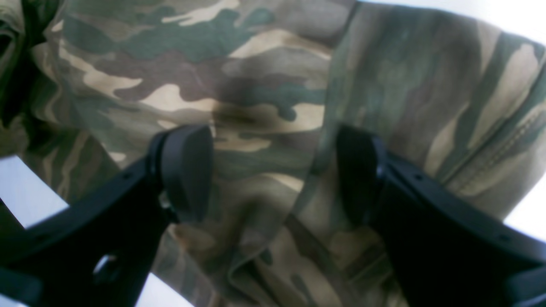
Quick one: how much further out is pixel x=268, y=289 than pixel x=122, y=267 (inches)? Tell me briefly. 1.5 in.
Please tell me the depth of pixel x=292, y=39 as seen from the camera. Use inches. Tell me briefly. It's about 4.4 in away.
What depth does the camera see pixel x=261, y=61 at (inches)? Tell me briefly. Maybe 4.6 in.
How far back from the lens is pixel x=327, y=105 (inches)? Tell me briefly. Its depth is about 4.4 in.
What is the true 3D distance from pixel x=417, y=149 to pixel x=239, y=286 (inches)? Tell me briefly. 3.7 in
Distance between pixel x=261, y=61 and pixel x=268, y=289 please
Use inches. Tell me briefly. It's about 4.2 in.
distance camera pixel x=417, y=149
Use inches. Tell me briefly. About 3.7 in from the camera.
